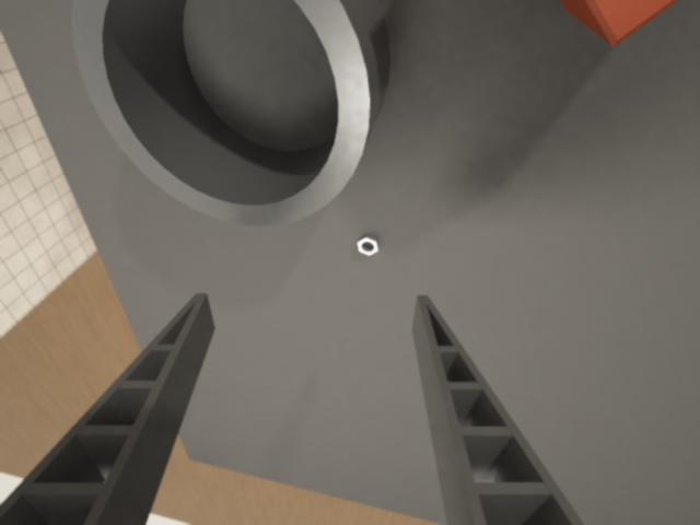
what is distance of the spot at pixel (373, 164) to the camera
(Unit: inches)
Approx. 7.1 inches
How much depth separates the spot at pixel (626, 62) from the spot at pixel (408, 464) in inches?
Approx. 8.8 inches
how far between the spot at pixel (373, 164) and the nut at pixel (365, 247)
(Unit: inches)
Approx. 1.8 inches
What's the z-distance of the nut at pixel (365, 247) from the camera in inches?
Approx. 8.2 inches
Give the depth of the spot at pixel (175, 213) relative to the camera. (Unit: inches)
Approx. 8.8 inches
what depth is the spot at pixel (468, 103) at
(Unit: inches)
Approx. 6.1 inches
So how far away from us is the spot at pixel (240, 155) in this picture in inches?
Approx. 6.9 inches
